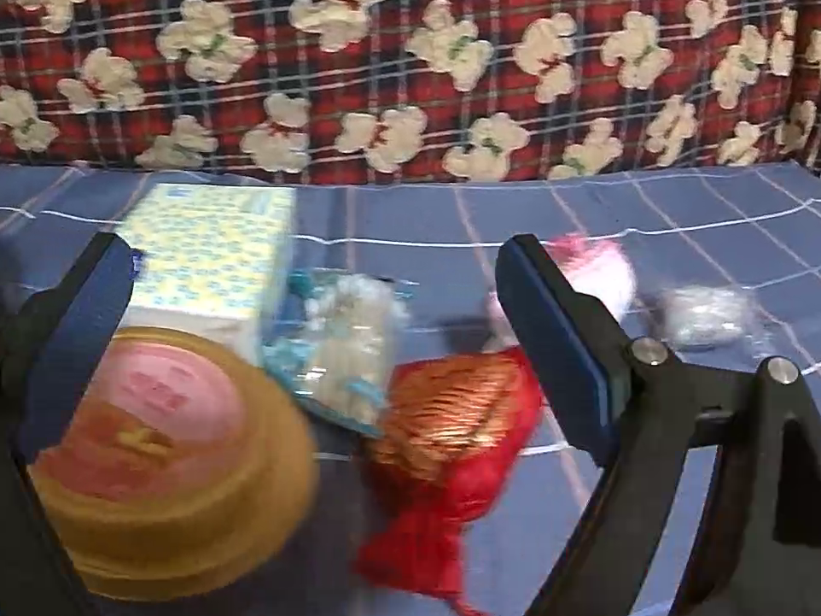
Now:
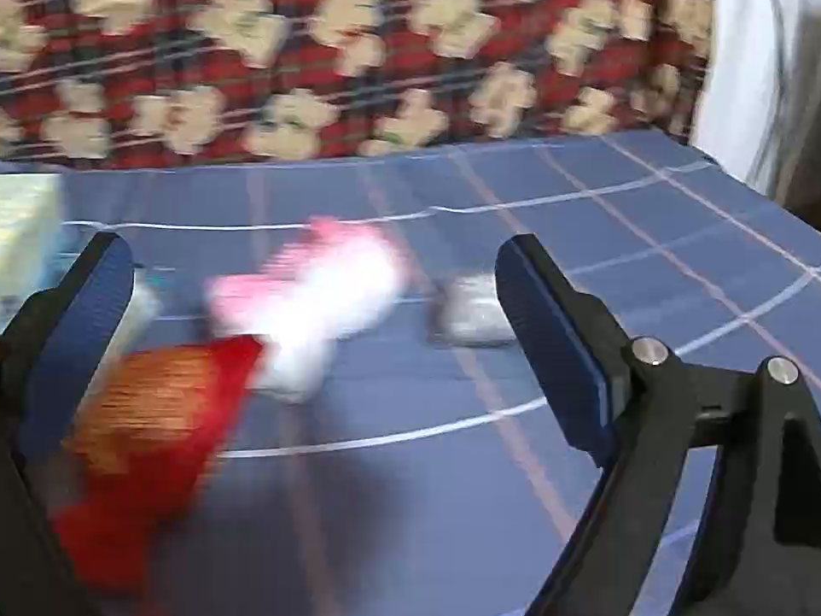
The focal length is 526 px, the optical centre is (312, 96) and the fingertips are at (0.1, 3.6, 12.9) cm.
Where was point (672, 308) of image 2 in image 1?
out of view
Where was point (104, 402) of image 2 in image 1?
[420, 411]
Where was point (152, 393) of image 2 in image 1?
[466, 400]
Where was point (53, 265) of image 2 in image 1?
[290, 279]
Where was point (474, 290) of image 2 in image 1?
[690, 300]
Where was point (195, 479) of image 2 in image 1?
[504, 481]
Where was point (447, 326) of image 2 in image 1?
[672, 333]
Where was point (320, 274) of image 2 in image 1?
[582, 286]
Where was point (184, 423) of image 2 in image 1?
[499, 428]
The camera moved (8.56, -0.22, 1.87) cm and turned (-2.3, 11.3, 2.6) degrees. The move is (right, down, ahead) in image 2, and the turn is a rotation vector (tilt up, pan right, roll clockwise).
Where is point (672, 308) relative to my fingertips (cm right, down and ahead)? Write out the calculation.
Match in image 1: out of view, so can't triangulate
Depth by eye ≈ 23.8 cm
Right of the camera ≈ 21.3 cm
Down from the camera ≈ 12.5 cm
From the fingertips = (right, down, depth) - fingertips = (21.3, 12.5, 23.8) - (0.1, 3.6, 12.9) = (21.2, 8.9, 10.9) cm
Between the fingers? no
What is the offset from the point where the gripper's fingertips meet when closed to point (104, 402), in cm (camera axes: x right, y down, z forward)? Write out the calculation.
Match in image 1: (420, 411)
Lens distortion: too large to triangulate
Depth by eye ≈ 16.2 cm
Right of the camera ≈ -7.8 cm
Down from the camera ≈ 11.5 cm
From the fingertips = (right, down, depth) - fingertips = (-7.8, 11.5, 16.2) - (0.1, 3.6, 12.9) = (-7.9, 7.9, 3.3) cm
Between the fingers? no
